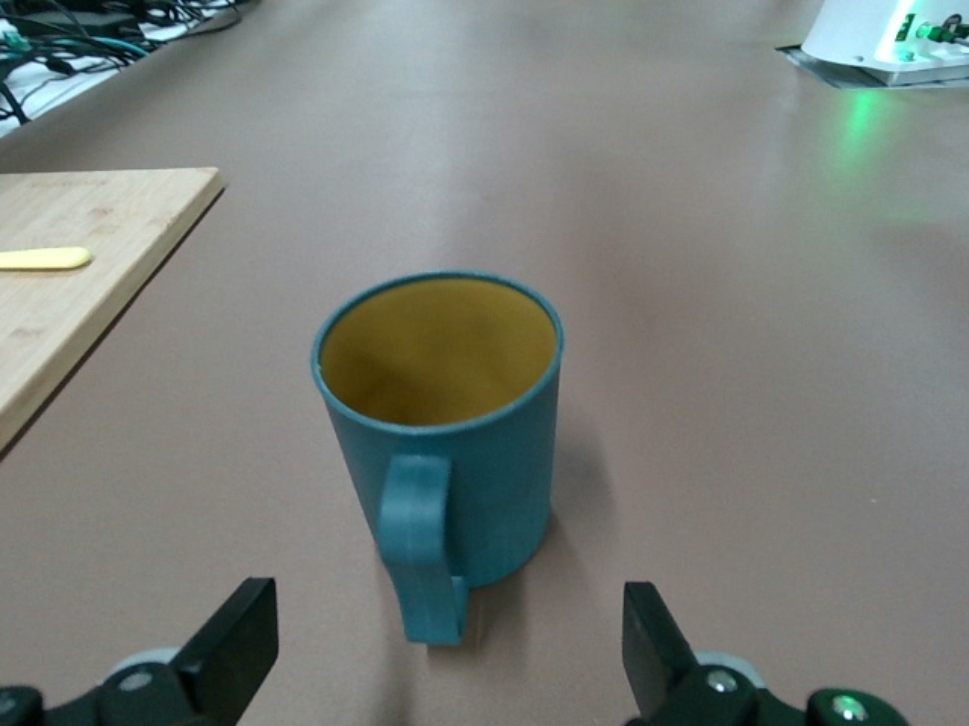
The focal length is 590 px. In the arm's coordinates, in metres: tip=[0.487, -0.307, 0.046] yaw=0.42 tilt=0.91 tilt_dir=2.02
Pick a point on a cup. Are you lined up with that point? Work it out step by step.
Cup: pixel (447, 439)
Going straight down, the gripper lands at: (452, 591)
Offset right in the image ≈ 0.001 m
Offset up in the image ≈ 0.029 m
Image right, in the arm's axes = (cos(yaw), sin(yaw)) = (cos(0.42), sin(0.42)) = (0.913, 0.408)
Image up, in the arm's axes = (-sin(yaw), cos(yaw)) = (-0.408, 0.913)
Move = offset right * image right + offset up * image up = 0.001 * (0.913, 0.408) + 0.029 * (-0.408, 0.913) = (-0.011, 0.027) m
Goal = tip + move = (0.487, -0.307) + (-0.011, 0.027) = (0.476, -0.280) m
Distance to move = sqrt((-0.011)^2 + 0.027^2) = 0.029 m
Lined up (within 0.02 m)? 0.029 >= 0.02, so no
